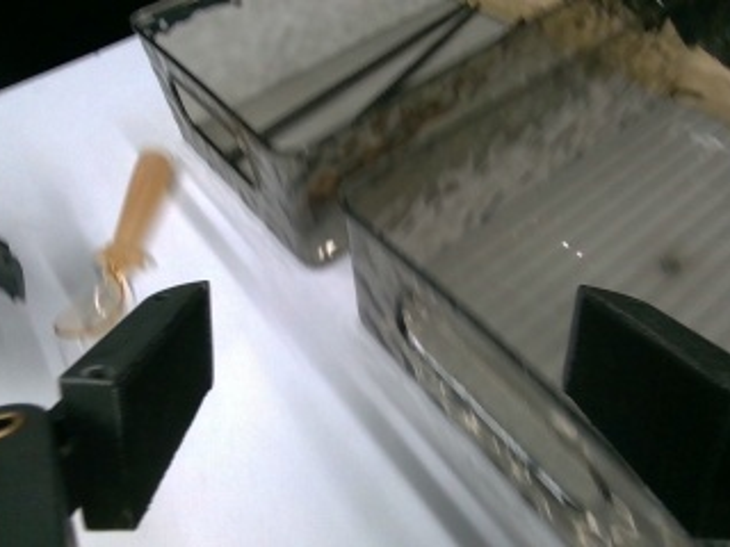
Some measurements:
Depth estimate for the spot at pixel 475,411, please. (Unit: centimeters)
17.3 cm
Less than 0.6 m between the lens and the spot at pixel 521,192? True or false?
True
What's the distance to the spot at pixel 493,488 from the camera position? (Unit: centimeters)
18.4 cm
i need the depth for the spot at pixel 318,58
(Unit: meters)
0.350 m
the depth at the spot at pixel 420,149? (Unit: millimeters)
184 mm
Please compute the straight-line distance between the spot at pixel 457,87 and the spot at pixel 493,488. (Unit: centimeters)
16.7 cm
